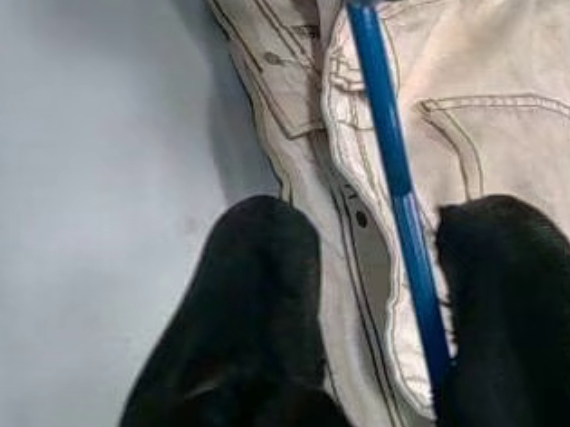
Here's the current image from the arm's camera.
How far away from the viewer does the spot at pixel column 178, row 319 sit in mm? About 83 millimeters from the camera.
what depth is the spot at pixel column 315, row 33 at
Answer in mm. The spot at pixel column 315, row 33 sits about 361 millimeters away.
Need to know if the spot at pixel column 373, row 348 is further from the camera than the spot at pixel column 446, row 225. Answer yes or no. Yes.
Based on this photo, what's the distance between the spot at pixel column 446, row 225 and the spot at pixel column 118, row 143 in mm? roughly 225 millimeters
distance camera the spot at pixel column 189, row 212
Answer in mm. Around 301 millimeters.
